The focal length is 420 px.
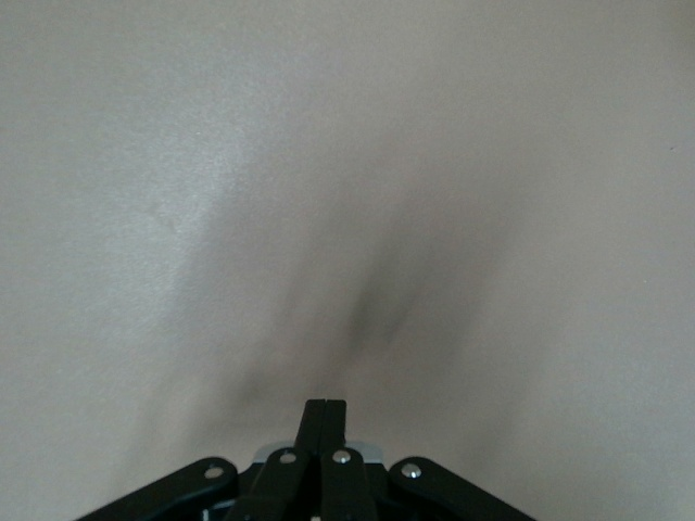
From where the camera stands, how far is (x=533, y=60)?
210 mm

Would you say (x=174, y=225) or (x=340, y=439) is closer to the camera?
(x=340, y=439)

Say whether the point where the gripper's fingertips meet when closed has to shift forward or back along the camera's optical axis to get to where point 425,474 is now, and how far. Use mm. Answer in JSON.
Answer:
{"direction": "back", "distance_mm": 57}

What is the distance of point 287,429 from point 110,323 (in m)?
0.107

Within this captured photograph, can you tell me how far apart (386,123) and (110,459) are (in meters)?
0.229

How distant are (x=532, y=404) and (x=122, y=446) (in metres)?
0.226

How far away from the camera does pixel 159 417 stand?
22.3cm

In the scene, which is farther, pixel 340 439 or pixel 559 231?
pixel 559 231

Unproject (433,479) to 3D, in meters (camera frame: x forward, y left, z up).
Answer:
(0.106, -0.021, -0.054)

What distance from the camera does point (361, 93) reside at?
8.11 inches

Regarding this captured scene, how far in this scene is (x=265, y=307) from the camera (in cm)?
21.8

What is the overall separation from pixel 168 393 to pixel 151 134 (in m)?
0.133

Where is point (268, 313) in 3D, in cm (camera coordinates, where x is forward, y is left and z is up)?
(21.9, 4.3, -2.5)

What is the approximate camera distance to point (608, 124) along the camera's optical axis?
21.7 cm

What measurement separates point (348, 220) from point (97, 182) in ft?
0.408

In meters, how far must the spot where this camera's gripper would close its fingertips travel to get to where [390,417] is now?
0.077

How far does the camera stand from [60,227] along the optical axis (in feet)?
0.676

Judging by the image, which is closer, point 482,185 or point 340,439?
point 340,439

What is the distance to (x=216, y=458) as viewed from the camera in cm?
11.5

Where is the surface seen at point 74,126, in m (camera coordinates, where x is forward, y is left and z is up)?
(0.200, 0.133, 0.067)

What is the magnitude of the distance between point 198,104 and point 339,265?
0.104 meters

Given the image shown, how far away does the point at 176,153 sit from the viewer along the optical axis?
20.5cm

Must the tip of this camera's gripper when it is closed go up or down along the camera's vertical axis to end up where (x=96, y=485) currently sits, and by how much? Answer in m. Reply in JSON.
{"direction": "down", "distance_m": 0.057}

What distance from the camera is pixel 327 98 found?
0.205 m

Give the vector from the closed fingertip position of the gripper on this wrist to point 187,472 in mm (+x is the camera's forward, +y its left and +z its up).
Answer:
(-55, 32, 8)
